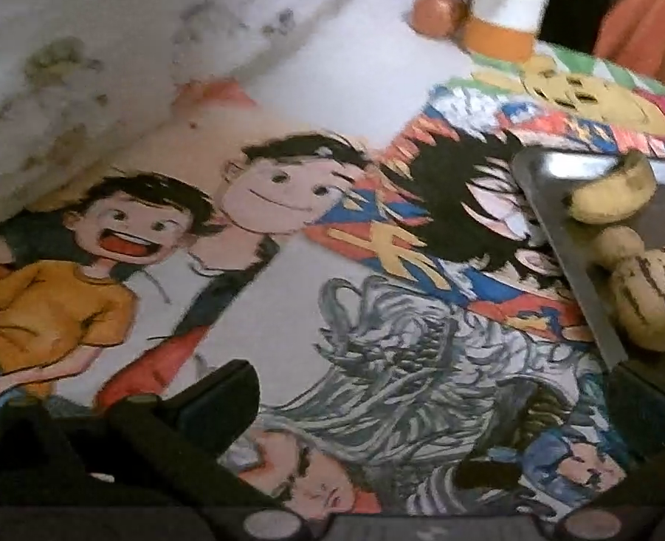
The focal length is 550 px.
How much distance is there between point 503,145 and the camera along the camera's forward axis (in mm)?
391

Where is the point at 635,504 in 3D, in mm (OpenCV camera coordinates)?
(38, 32, 59)

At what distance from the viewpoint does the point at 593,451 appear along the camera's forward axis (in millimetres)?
182

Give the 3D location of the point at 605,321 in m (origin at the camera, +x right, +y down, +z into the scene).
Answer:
(0.123, 0.025, 0.227)

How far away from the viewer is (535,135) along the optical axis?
40.3 cm

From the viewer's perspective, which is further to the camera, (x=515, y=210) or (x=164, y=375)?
(x=515, y=210)

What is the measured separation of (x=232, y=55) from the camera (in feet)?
1.151

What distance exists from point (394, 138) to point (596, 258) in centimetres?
16.8

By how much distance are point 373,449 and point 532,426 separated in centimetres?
6.2

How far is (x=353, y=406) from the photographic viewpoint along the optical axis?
0.655ft

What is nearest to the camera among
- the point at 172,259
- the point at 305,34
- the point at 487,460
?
the point at 487,460

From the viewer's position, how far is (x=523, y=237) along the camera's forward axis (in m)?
0.298

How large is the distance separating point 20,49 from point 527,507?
268mm

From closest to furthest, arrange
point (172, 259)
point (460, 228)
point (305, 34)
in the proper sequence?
point (172, 259), point (460, 228), point (305, 34)

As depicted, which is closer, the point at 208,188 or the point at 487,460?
the point at 487,460

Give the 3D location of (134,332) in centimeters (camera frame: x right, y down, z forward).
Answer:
(-8.4, 2.6, 22.0)

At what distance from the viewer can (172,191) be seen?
0.304 m

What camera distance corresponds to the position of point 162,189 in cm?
30.3

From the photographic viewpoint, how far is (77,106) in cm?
24.3

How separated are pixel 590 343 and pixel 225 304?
16.8cm

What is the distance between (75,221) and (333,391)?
16.7cm

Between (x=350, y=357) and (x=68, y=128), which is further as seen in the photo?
(x=68, y=128)

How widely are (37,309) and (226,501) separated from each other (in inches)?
7.52
